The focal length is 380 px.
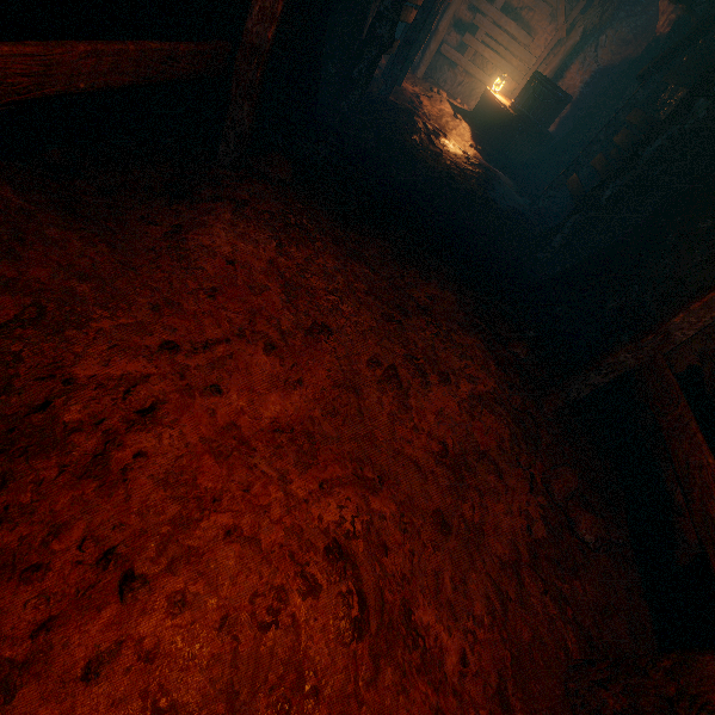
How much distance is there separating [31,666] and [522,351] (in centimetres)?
420

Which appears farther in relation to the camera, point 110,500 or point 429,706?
point 429,706

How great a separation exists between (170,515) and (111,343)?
1.10m

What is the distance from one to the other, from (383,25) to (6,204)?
552 centimetres

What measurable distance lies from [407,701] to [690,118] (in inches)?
279

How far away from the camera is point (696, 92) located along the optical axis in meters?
4.92

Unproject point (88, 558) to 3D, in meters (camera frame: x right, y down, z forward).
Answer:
(-1.09, 0.81, 1.54)

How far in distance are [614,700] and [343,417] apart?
212cm

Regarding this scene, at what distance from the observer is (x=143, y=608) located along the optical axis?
1.51 metres

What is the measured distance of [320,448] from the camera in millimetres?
2529

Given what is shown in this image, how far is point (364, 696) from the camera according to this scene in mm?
1673

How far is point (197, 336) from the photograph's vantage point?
2.55 meters

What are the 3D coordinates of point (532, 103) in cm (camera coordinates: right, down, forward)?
(445, -647, 970)

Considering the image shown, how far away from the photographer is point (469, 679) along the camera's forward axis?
213 centimetres

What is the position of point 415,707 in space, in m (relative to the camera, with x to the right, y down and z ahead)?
(0.27, 1.62, 1.80)

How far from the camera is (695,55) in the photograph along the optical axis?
20.2 ft

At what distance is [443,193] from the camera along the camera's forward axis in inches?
256

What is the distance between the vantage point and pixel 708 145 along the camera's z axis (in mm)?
4988

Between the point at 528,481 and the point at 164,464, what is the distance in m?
2.81

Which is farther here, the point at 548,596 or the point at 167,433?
the point at 548,596

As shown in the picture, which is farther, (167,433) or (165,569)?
(167,433)

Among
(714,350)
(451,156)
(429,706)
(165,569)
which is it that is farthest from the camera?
(451,156)

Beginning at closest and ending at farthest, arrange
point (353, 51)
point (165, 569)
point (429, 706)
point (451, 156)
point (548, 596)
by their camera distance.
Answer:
point (165, 569) < point (429, 706) < point (548, 596) < point (353, 51) < point (451, 156)
